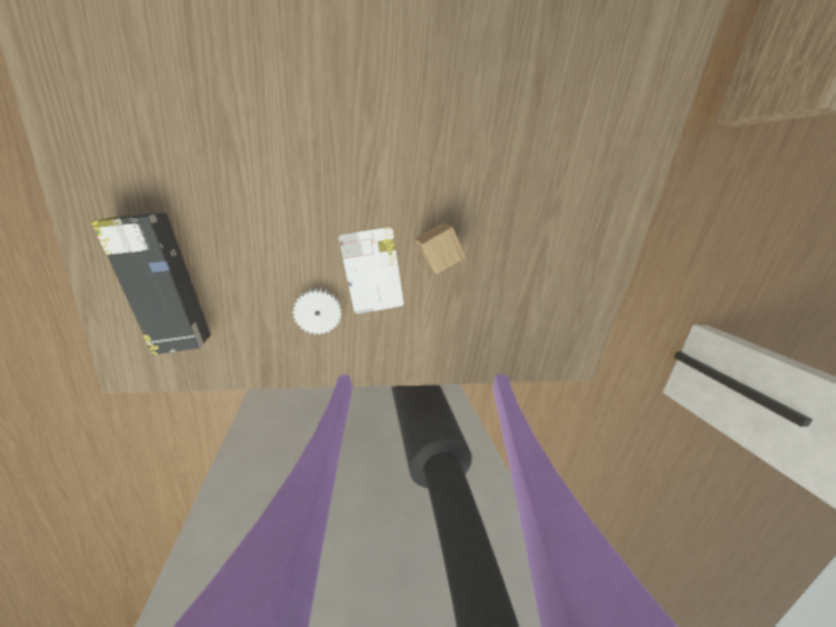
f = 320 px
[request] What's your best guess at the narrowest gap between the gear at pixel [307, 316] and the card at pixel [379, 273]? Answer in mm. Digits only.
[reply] 13
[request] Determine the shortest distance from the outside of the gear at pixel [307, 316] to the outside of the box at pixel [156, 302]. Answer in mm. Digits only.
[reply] 86
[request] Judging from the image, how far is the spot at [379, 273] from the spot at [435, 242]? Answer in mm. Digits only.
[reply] 72
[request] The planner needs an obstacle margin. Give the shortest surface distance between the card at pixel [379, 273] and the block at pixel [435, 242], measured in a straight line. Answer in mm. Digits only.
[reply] 23
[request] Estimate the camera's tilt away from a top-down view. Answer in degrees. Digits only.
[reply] 25
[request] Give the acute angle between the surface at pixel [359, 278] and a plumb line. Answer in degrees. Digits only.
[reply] 90
